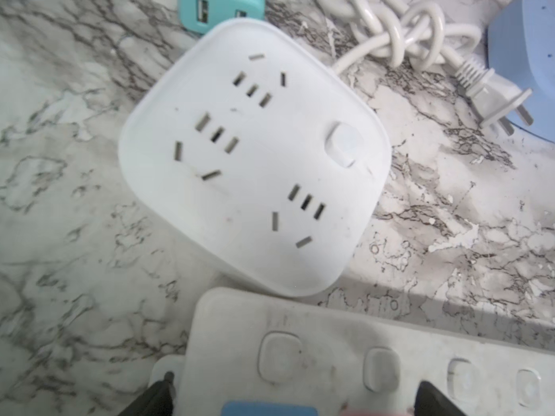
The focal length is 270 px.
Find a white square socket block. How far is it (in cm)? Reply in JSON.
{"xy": [253, 165], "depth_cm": 10.2}
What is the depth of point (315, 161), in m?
0.110
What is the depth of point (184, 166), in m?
0.096
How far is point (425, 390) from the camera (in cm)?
8.8
